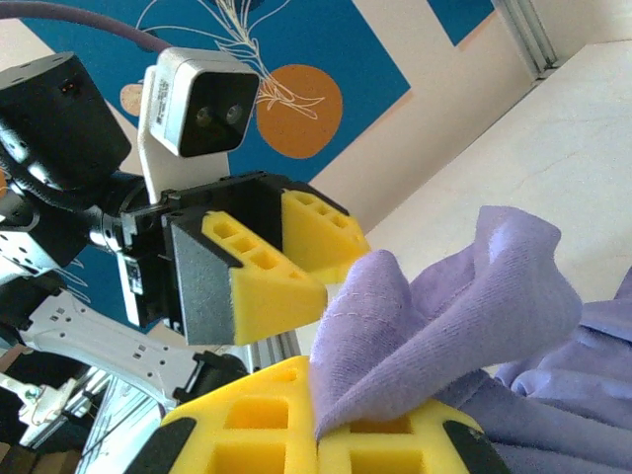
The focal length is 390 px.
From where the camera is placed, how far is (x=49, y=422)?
1145mm

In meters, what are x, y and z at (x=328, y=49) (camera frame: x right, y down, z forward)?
(0.025, -0.322, 0.665)

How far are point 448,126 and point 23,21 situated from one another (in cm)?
72.3

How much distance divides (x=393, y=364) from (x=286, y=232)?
15.5cm

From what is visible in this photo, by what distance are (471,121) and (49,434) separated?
143.5 centimetres

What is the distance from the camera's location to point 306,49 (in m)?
0.657

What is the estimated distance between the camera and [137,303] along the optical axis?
186mm

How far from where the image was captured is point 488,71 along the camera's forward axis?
74.3 cm

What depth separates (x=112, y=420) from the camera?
0.925 meters

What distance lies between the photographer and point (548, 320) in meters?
0.079

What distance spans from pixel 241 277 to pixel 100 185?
136 mm

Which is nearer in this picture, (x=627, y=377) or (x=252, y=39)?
(x=627, y=377)

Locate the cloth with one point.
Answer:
(444,316)

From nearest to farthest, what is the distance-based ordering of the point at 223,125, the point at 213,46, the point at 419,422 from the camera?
the point at 419,422
the point at 223,125
the point at 213,46

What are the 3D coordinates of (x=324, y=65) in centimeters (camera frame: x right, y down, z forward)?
(1.8, -29.8, 67.3)

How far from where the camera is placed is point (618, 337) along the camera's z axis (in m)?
0.296

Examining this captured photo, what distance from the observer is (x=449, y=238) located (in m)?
0.557
